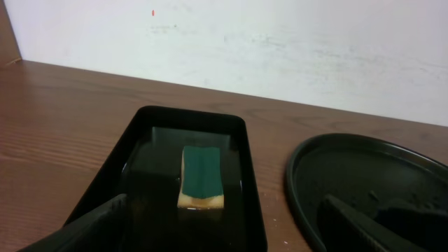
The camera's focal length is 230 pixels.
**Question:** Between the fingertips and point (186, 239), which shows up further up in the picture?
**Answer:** the fingertips

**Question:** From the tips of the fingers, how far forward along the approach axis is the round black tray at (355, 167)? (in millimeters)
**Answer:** 250 millimeters

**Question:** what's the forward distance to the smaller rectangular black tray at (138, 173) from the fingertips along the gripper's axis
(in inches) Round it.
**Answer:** 7 inches

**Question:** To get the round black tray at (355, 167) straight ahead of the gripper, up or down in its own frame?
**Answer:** down

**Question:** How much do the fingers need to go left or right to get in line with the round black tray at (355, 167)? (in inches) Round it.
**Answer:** right: 9 inches

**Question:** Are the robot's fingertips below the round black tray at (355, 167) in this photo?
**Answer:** yes

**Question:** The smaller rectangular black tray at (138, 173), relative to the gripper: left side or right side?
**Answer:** left

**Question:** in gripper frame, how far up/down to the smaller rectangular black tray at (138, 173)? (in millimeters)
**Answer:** down: 124 millimeters

